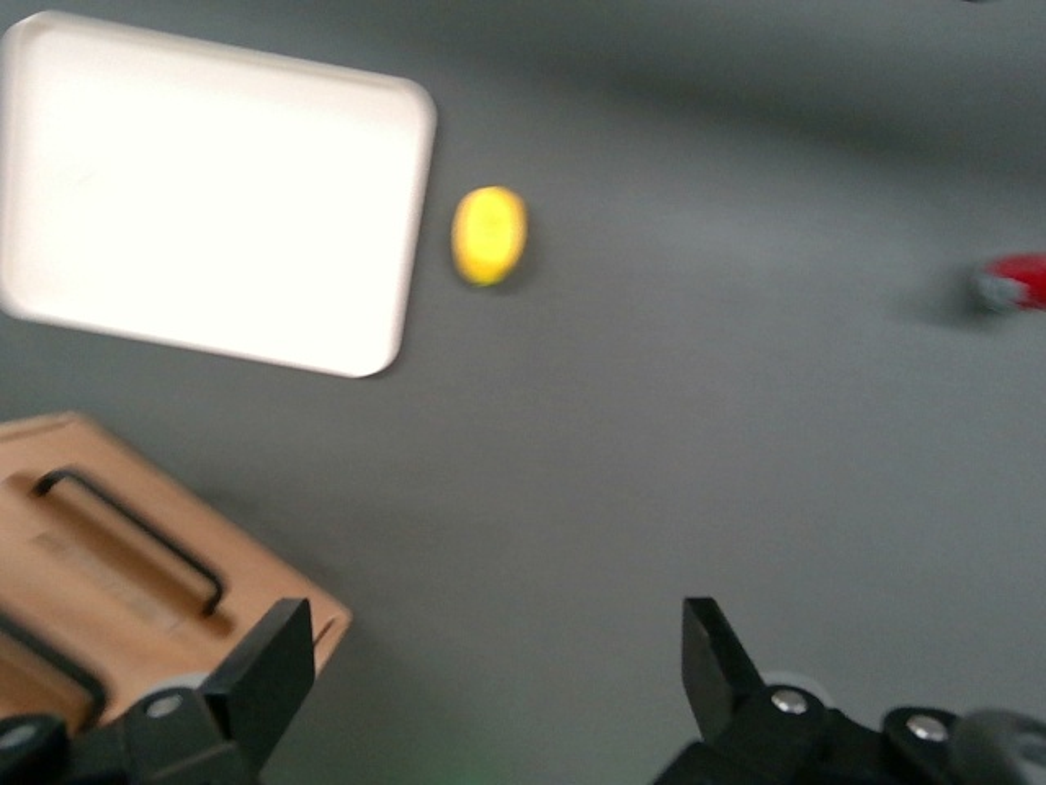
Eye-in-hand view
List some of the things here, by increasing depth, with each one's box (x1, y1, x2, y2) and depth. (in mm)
wooden box: [0, 414, 351, 731]; 467 mm
yellow lemon: [451, 186, 526, 286]; 544 mm
white tray: [0, 11, 435, 376]; 580 mm

